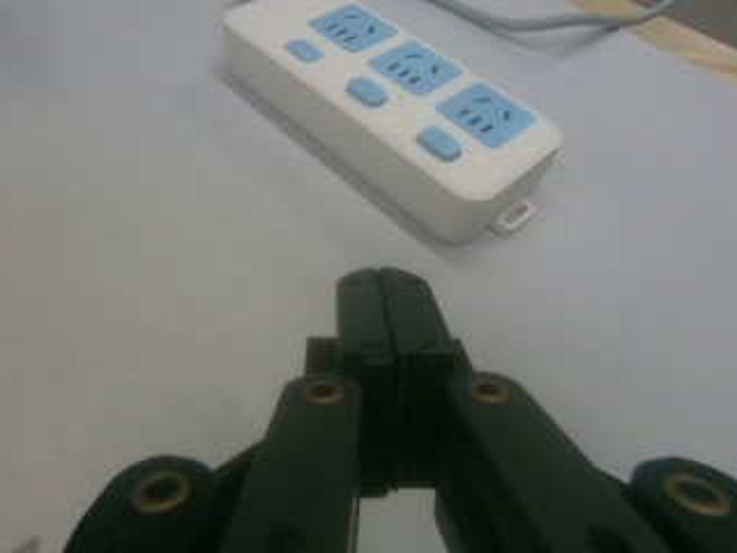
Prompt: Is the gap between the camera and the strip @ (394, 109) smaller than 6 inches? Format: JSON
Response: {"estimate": false}

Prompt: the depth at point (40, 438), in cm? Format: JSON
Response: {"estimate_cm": 15.0}

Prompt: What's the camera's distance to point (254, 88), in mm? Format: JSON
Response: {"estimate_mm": 253}

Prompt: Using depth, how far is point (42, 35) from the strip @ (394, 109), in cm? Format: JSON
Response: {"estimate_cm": 20.6}

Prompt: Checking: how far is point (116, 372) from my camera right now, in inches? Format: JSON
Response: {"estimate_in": 6.5}

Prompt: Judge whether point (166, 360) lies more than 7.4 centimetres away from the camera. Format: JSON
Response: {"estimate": true}

